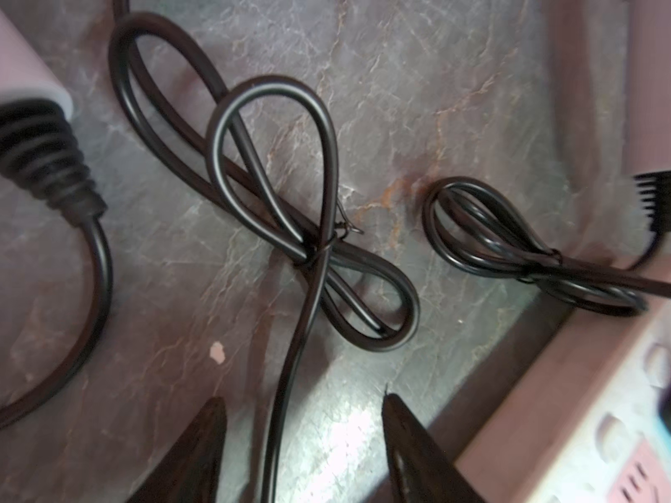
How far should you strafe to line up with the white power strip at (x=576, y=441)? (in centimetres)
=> right 10.9cm
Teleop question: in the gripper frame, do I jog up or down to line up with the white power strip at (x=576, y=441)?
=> down
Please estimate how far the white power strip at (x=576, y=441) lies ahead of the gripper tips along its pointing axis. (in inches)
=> approximately 0.2in
